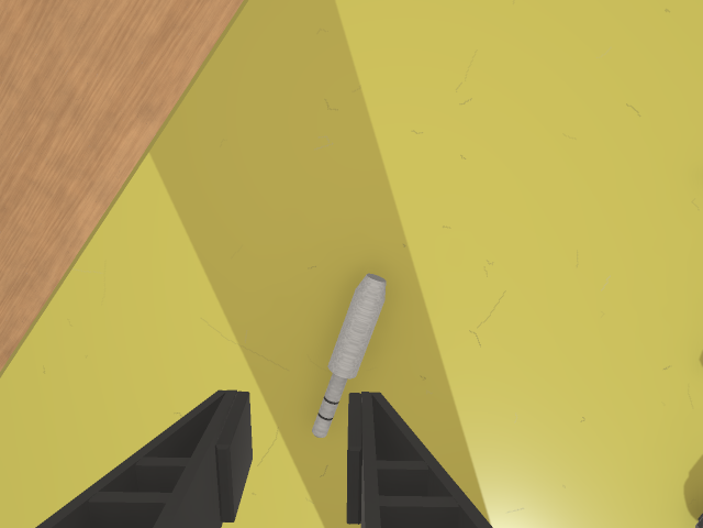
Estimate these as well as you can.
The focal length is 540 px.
1. Checking: how far is the point at x=368, y=272 from my camera right now (cm)? Tell me briefly.
About 20.6 cm from the camera.
2. the depth at the point at x=425, y=364 (cm)? Tell me briefly.
Roughly 21.5 cm from the viewpoint.
3. How far into the scene is the plug at pixel x=350, y=345, counting from the camera (cm)? Tell me briefly.
Estimated at 20.1 cm.
4. please estimate depth for the point at x=599, y=300
(in cm) Tell me briefly.
Looks like 20.7 cm.
5. camera to the point at x=28, y=151 distance pls
(in cm) Tell me briefly.
113.2 cm or so.
